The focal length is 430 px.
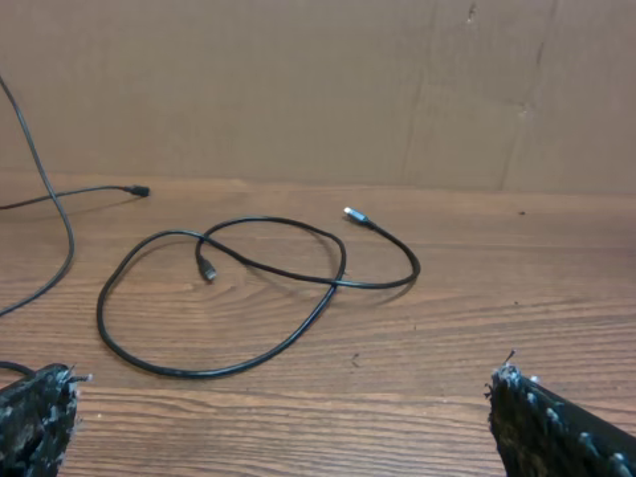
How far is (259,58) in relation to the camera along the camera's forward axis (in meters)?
0.54

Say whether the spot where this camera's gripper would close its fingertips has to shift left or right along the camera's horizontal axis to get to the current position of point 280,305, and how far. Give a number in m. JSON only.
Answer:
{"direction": "left", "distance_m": 0.027}

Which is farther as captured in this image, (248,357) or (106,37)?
(106,37)

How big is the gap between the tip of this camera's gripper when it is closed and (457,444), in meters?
0.23

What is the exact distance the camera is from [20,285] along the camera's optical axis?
373 mm

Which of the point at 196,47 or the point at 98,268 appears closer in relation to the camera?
the point at 98,268

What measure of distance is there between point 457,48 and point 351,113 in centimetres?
15.2

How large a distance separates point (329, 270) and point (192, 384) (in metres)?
0.18

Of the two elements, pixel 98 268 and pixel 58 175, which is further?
pixel 58 175

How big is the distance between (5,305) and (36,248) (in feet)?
0.31

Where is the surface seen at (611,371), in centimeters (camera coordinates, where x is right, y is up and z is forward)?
(22.6, -10.3, 34.5)

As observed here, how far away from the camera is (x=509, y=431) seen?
92 millimetres

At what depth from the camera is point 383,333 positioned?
36.1 cm

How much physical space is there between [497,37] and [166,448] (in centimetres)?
57.3

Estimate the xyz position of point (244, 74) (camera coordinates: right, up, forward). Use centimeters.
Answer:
(-9.5, 21.1, 55.0)

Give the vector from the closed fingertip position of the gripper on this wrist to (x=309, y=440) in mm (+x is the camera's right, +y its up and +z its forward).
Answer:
(2, -93, 174)

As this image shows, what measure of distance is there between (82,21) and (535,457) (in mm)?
620

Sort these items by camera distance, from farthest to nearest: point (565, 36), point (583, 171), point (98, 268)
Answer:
point (583, 171) > point (565, 36) > point (98, 268)

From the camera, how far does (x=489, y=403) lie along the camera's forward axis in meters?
0.31

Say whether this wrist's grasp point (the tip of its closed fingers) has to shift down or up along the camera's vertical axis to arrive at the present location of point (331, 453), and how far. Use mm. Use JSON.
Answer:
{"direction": "down", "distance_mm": 98}

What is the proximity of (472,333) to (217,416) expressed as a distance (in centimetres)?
21.8

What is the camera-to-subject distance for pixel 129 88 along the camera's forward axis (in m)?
0.55

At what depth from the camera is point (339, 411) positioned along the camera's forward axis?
29.0cm

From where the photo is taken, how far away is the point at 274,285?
40.5 cm

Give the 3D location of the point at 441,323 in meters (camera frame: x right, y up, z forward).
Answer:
(0.105, -0.073, 0.375)

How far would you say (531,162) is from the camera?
630mm

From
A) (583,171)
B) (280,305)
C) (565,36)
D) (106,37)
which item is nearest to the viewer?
(280,305)
